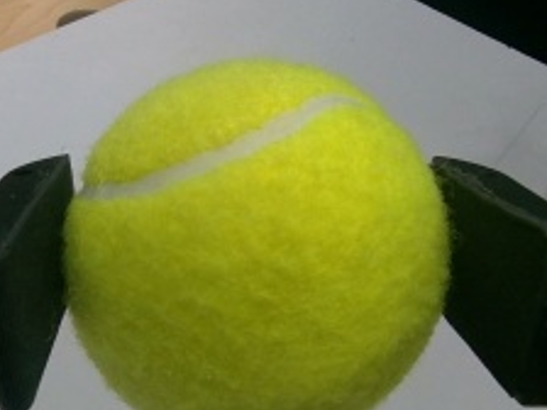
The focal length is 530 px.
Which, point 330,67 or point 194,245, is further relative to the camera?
point 330,67

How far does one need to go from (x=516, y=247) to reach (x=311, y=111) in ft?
0.135

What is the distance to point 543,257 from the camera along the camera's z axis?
0.080 m

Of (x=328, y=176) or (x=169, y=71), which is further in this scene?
(x=169, y=71)

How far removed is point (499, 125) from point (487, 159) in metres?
0.046

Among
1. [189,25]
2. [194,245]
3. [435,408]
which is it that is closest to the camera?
[194,245]

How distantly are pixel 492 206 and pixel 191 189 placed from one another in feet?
0.177

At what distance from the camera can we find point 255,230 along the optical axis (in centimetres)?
6.1

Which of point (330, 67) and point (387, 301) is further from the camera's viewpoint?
point (330, 67)

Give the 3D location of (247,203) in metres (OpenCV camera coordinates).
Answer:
(-0.003, 0.000, 0.061)

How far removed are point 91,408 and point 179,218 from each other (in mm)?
183

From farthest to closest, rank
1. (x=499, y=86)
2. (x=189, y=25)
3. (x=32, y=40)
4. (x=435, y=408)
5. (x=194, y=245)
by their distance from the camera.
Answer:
1. (x=499, y=86)
2. (x=189, y=25)
3. (x=32, y=40)
4. (x=435, y=408)
5. (x=194, y=245)

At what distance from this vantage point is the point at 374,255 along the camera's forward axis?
0.066 metres

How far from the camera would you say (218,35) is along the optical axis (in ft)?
1.376

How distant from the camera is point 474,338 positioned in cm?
9.5

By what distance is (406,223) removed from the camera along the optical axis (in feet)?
0.232

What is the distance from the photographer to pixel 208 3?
44.9 centimetres

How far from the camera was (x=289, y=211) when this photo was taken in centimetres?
6.2

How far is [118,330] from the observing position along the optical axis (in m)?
0.069

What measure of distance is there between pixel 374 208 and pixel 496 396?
0.772 feet

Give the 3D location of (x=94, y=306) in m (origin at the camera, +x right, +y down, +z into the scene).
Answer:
(-0.026, 0.015, 0.073)

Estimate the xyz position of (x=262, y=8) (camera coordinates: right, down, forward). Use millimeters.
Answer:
(-11, -166, 461)

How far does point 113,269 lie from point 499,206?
6.2 cm
